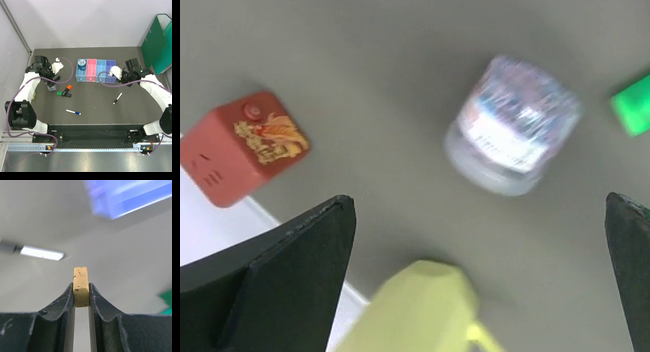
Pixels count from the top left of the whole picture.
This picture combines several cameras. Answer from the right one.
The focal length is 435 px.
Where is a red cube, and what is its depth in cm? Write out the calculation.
Pixel: (240, 146)
Endpoints: (214, 108), (265, 182)
Span in the image = √((265 − 214)² + (182 − 108)²) = 90 px
Real span ≈ 5.7 cm
Depth = focal length × real span ÷ span in the image = 435 × 5.7 ÷ 90 = 27.6 cm
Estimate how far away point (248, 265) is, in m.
0.09
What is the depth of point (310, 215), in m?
0.12
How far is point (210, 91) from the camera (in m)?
0.34
